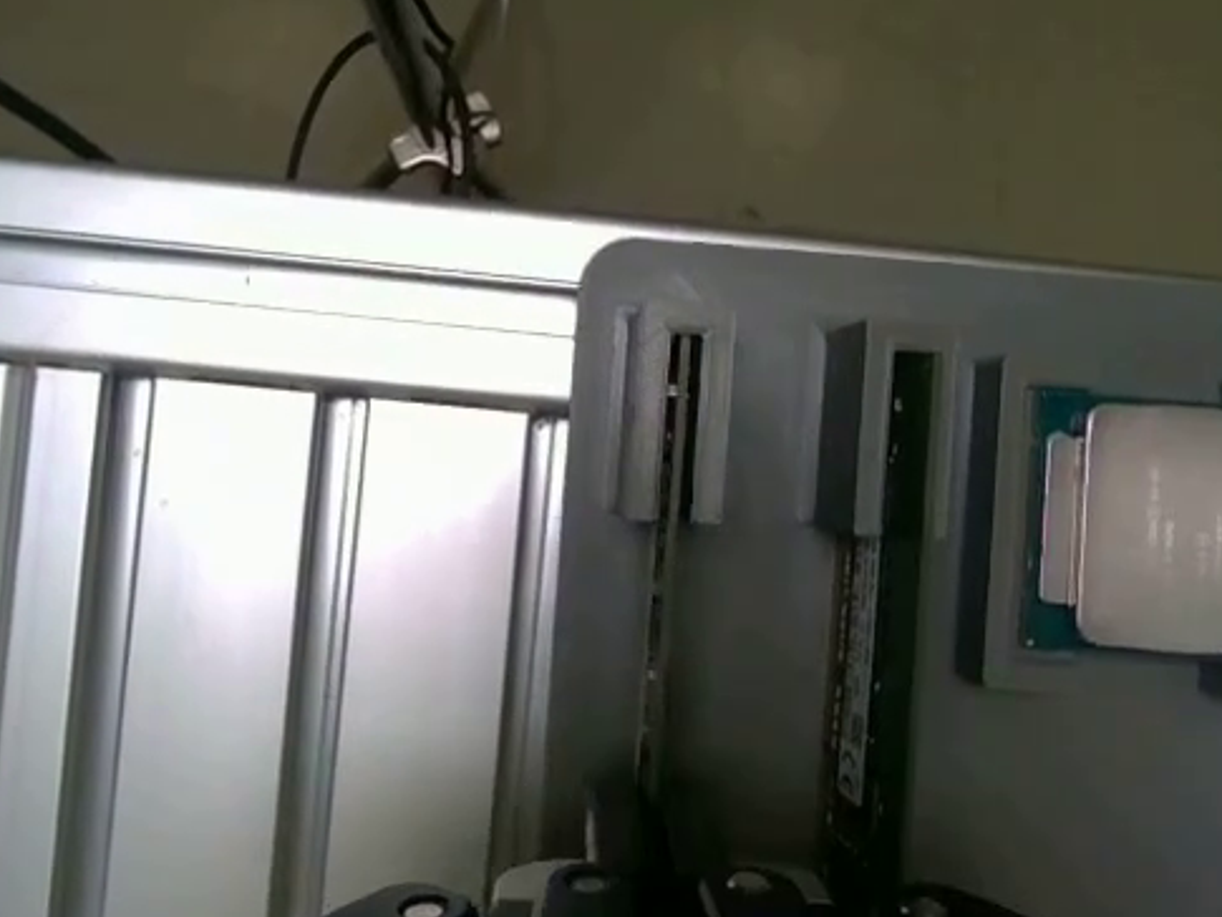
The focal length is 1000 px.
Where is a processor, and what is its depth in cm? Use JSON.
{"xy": [1193, 525], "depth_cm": 16.8}
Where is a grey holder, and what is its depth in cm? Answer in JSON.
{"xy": [772, 651], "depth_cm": 17.8}
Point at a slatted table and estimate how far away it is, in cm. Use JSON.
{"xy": [195, 573], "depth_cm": 18.3}
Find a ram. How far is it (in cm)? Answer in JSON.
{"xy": [656, 573], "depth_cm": 17.3}
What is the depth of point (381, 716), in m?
0.18
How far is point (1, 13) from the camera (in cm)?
101.0
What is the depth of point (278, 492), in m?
0.18
